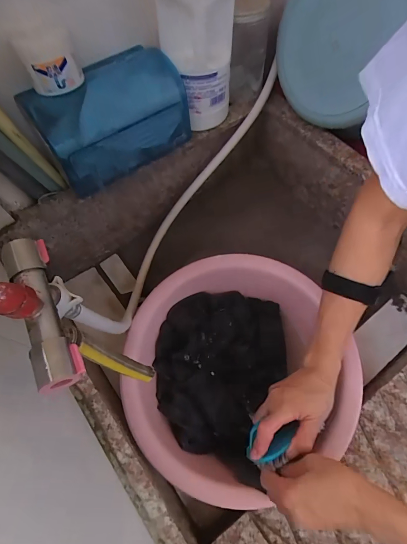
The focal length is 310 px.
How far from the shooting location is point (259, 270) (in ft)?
1.74

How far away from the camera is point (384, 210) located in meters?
0.33

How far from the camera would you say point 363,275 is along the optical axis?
14.72 inches

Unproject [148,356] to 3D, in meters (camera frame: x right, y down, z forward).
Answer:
(-0.093, 0.142, 0.523)

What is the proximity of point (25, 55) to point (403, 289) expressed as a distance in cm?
71.8

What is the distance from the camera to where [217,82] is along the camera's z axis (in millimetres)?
498

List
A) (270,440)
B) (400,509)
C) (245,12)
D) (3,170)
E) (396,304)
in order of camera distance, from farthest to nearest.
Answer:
(396,304) > (245,12) > (3,170) > (270,440) > (400,509)

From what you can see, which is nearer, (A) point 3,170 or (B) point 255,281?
(A) point 3,170

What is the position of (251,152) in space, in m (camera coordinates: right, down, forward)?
(0.107, -0.266, 0.690)

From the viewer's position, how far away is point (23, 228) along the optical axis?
472 millimetres

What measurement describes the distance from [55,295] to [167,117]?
0.35 metres

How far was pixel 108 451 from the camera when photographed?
0.34 metres

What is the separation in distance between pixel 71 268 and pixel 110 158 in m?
0.25

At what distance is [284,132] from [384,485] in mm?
604

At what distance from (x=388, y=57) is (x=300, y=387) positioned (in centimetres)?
37.2

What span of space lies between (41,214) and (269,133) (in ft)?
1.52

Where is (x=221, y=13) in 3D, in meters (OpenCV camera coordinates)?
(0.026, -0.376, 0.452)

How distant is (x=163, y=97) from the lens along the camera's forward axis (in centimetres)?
46.6

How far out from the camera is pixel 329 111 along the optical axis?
523 millimetres

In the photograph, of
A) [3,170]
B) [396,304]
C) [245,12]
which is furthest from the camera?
[396,304]

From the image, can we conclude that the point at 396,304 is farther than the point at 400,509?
Yes

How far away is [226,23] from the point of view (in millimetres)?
486

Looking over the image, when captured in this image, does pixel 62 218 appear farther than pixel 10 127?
Yes
